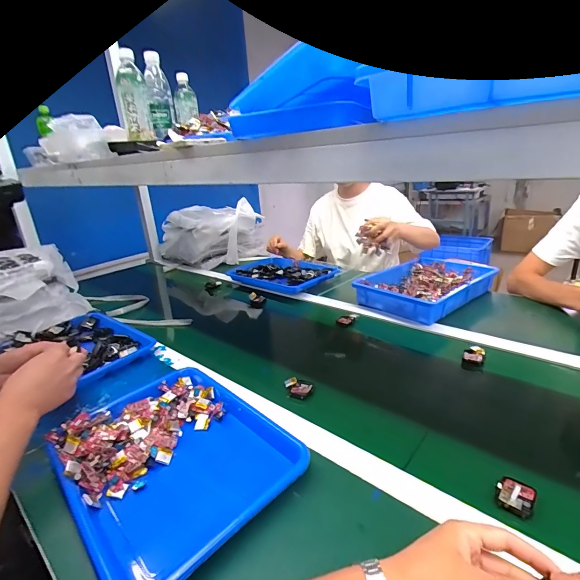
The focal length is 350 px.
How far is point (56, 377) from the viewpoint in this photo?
0.509 m

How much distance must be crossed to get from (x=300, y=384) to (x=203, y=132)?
0.507 metres

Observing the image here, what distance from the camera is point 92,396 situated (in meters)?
0.661

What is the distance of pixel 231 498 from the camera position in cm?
46.4

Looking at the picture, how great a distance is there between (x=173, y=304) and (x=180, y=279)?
0.121 meters

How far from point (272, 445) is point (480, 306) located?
71.3 centimetres

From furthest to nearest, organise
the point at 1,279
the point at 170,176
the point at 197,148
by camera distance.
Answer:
the point at 1,279 > the point at 170,176 > the point at 197,148

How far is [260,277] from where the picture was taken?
1.133m

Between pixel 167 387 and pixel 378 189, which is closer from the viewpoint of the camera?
pixel 167 387

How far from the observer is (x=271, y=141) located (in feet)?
1.361

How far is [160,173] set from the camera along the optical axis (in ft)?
1.990

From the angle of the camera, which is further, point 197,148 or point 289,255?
point 289,255

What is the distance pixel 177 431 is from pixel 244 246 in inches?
36.90

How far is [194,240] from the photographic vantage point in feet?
4.213

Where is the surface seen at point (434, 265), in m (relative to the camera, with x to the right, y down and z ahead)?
(0.438, -0.073, 1.071)

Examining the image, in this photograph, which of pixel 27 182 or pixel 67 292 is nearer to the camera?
pixel 67 292

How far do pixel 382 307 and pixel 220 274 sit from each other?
0.710 m

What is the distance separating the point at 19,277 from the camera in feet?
2.798

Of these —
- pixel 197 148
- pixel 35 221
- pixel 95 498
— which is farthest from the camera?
pixel 35 221

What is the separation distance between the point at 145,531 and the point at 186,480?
0.231 ft

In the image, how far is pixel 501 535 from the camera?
308 mm

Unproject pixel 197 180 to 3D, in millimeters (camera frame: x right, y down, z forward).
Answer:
(-141, -166, 536)

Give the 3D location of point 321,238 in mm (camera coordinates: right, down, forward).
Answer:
(126, -207, 1415)
